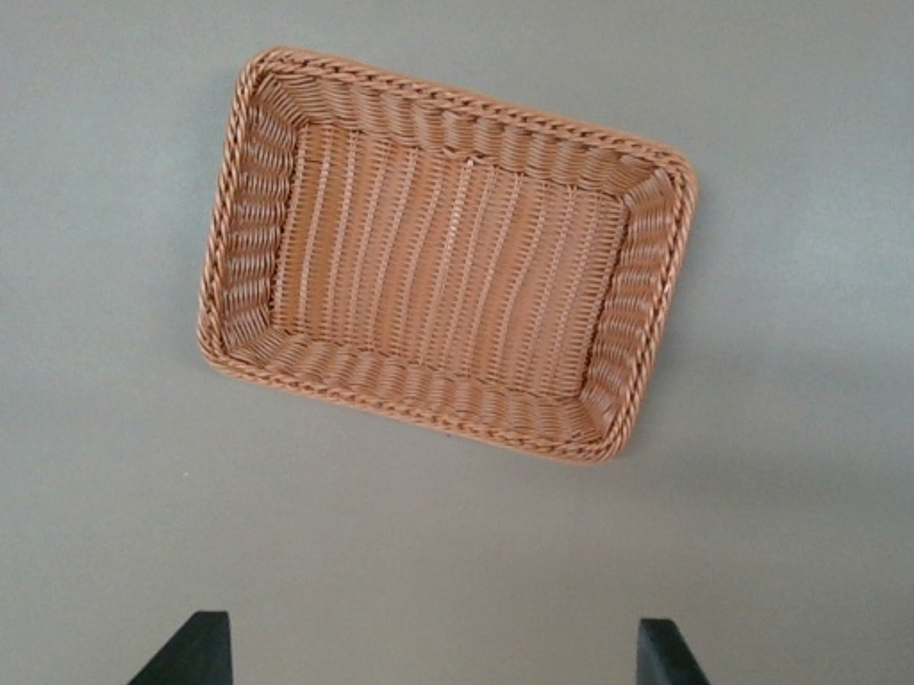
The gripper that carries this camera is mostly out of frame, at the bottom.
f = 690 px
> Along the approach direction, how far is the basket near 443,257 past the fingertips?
about 0.422 meters
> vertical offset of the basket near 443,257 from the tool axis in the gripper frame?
0.139 meters up
